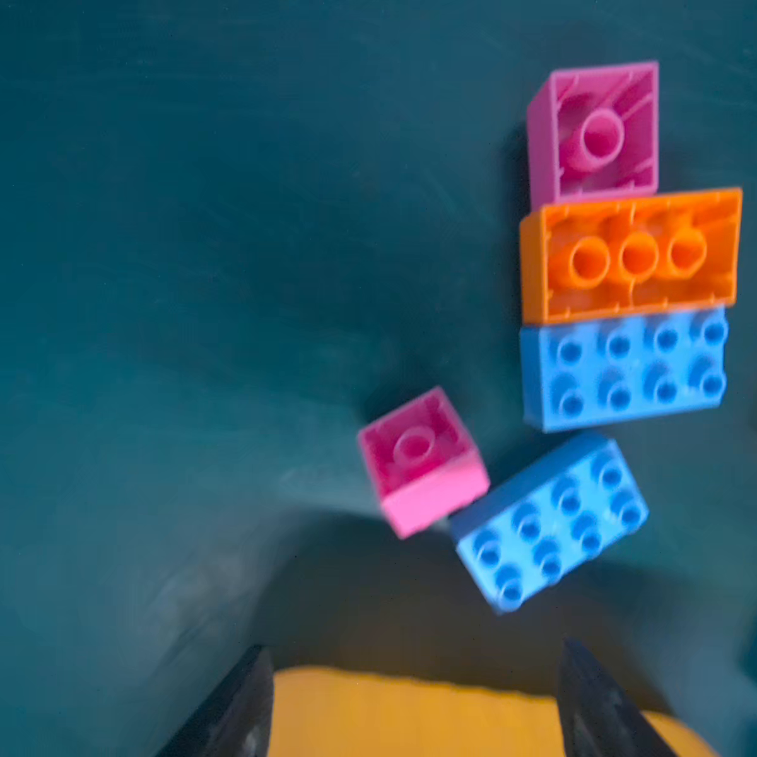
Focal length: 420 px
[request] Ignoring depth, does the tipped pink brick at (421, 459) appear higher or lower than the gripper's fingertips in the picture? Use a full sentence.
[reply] The tipped pink brick at (421, 459) is higher in the picture.
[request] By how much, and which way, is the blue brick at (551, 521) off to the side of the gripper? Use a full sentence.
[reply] The left/right displacement of the blue brick at (551, 521) relative to the tool tip is 5.1 cm to the right.
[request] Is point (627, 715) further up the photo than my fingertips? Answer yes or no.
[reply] No.
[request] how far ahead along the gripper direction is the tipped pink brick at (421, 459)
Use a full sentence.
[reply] In the pointing direction, the distance still to close between the jaws and the tipped pink brick at (421, 459) is 5.1 cm.
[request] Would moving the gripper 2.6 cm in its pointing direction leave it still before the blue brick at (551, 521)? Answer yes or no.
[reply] yes
